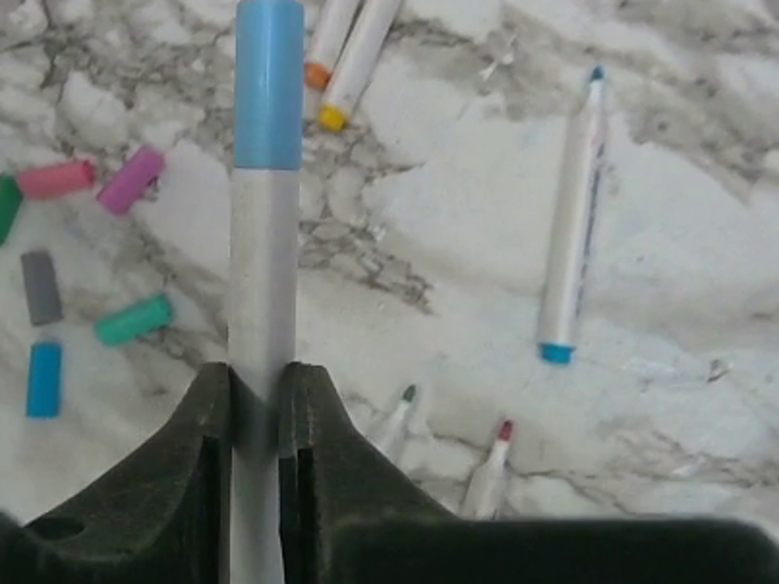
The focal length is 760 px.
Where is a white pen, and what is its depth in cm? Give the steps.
Location: (586, 134)
Endpoints: (552, 361), (597, 67)
Span in pixels = sqrt((597 - 552)**2 + (361 - 67)**2) = 297 px
Real span ~ 11.1 cm
Depth = focal length * real span / span in pixels = 760 * 11.1 / 297 = 28.4 cm
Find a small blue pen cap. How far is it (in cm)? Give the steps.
Location: (267, 24)
Endpoints: (234, 83), (302, 83)
Span in pixels = 302 - 234 = 68 px
Real span ~ 1.2 cm
Depth = focal length * real span / span in pixels = 760 * 1.2 / 68 = 13.4 cm
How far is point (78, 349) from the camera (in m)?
0.320
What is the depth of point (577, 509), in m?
0.276
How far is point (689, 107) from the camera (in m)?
0.280
